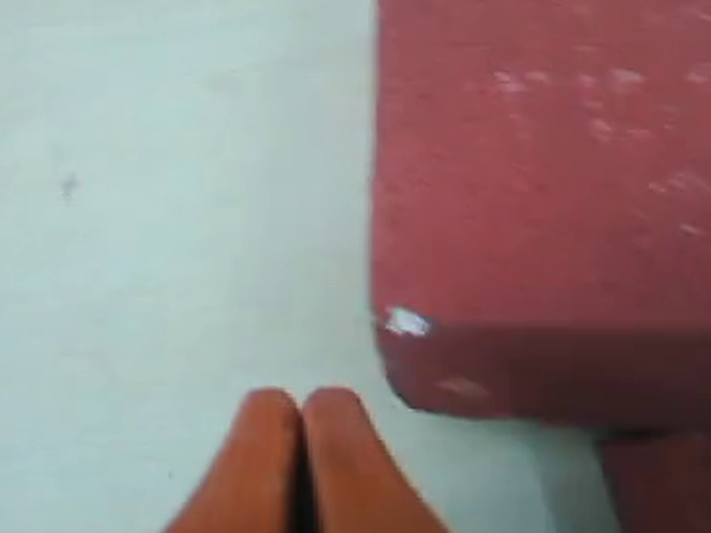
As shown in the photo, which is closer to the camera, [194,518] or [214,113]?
[194,518]

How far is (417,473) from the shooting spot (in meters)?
0.26

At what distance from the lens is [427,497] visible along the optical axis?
0.851 feet

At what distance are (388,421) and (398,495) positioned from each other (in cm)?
17.4

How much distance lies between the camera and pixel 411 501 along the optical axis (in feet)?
0.30

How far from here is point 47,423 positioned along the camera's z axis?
0.24 m

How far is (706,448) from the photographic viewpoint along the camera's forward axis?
0.23 metres

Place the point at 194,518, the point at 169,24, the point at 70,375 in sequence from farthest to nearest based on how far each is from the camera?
the point at 169,24, the point at 70,375, the point at 194,518

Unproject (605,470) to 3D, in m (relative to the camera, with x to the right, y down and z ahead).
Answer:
(0.068, 0.055, 0.271)

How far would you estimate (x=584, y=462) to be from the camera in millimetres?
272

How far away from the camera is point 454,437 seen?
266 millimetres

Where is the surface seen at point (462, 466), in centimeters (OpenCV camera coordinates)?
(2.8, 5.4, 26.4)

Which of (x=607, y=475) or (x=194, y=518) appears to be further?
(x=607, y=475)

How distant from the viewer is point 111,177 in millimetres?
267

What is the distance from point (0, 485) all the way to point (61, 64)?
12.0cm

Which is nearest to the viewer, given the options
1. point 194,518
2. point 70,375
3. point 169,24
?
point 194,518

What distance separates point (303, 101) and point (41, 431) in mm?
121

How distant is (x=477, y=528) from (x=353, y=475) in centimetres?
17.6

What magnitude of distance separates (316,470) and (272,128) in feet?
0.65

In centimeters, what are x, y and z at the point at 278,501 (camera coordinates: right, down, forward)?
(-0.7, 2.2, 9.0)

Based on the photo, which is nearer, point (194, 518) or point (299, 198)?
point (194, 518)

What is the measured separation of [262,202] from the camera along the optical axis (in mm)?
275
